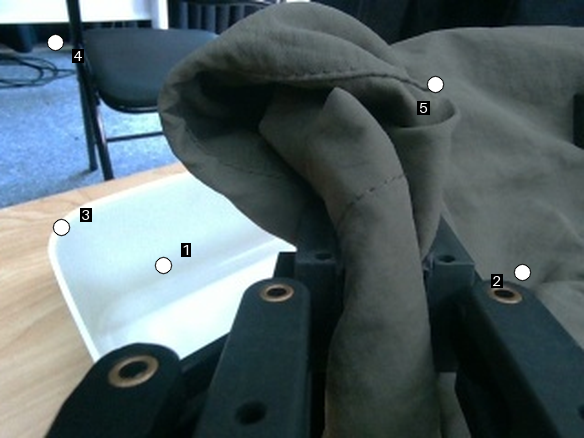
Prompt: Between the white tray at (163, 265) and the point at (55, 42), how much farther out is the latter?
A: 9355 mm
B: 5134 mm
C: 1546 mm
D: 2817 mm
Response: C

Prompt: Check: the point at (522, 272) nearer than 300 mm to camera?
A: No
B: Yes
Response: B

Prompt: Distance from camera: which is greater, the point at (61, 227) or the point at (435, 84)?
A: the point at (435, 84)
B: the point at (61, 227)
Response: B

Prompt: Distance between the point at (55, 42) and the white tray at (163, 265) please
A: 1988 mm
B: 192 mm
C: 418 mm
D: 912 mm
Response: A

